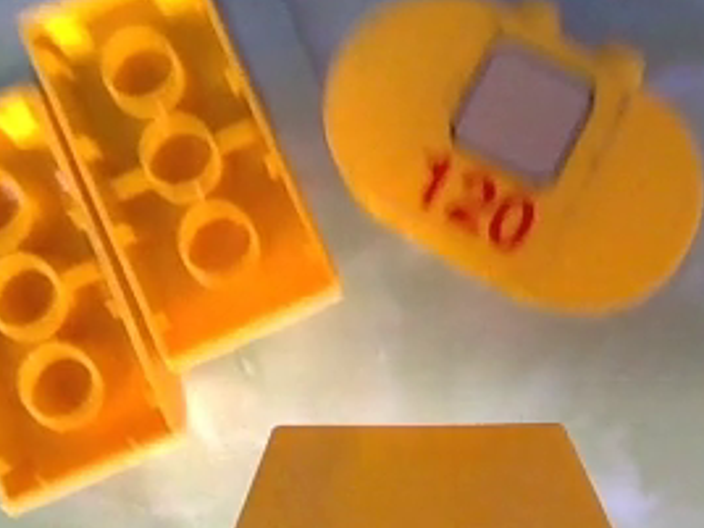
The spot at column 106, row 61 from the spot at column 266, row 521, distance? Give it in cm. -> 10.7
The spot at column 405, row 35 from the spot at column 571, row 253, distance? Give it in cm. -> 4.3
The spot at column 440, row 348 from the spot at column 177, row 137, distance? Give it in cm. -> 6.2
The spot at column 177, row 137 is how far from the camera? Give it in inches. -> 6.9
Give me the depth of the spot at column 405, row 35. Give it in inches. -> 6.4
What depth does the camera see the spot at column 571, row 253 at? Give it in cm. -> 16.0
